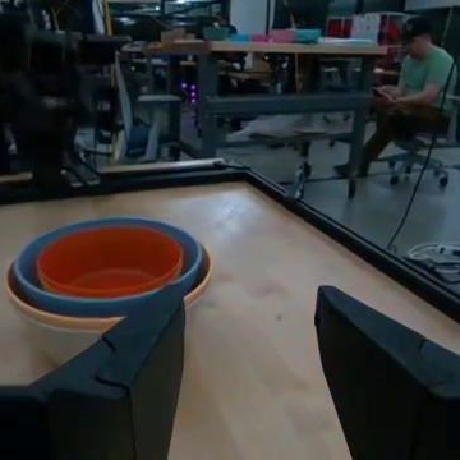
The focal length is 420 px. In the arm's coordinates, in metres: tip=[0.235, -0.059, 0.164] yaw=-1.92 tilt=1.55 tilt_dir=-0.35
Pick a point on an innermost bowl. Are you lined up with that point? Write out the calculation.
Innermost bowl: pixel (107, 261)
Spot straight below the gripper: below the picture
Gap right in the picture ≈ -0.102 m
Gap up in the picture ≈ 0.262 m
Picture right, in the arm's axes = (cos(yaw), sin(yaw)) = (cos(-1.92), sin(-1.92)) = (-0.342, -0.940)
Picture up, in the arm's axes = (-sin(yaw), cos(yaw)) = (0.940, -0.342)
Move = gap right × picture right + gap up × picture up = -0.102 × (-0.342, -0.940) + 0.262 × (0.940, -0.342) = (0.281, 0.006) m
Goal = tip + move = (0.235, -0.059) + (0.281, 0.006) = (0.516, -0.053) m
Distance to move = √(0.281² + 0.006²) = 0.281 m
Lined up (within 0.02 m)? 0.281 ≥ 0.02, so no
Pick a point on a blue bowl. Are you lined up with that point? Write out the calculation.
Blue bowl: pixel (26, 271)
Spot straight below the gripper: below the picture
Gap right in the picture ≈ -0.150 m
Gap up in the picture ≈ 0.195 m
Picture right, in the arm's axes = (cos(yaw), sin(yaw)) = (cos(-1.92), sin(-1.92)) = (-0.342, -0.940)
Picture up, in the arm's axes = (-sin(yaw), cos(yaw)) = (0.940, -0.342)
Move = gap right × picture right + gap up × picture up = -0.150 × (-0.342, -0.940) + 0.195 × (0.940, -0.342) = (0.235, 0.074) m
Goal = tip + move = (0.235, -0.059) + (0.235, 0.074) = (0.470, 0.015) m
Distance to move = √(0.235² + 0.074²) = 0.246 m
Lined up (within 0.02 m)? 0.246 ≥ 0.02, so no
